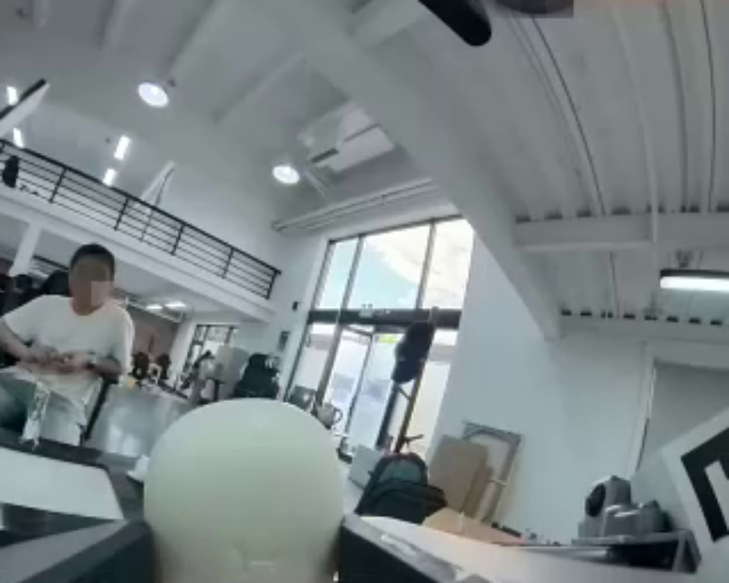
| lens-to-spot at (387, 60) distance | 1.61 m. |
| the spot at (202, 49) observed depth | 4.99 m. |
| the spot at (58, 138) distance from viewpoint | 5.02 m. |
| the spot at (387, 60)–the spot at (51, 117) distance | 7.10 m. |
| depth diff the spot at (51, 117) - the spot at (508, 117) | 2.75 m. |
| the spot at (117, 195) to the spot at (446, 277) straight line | 6.36 m. |
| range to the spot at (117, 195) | 5.75 m. |
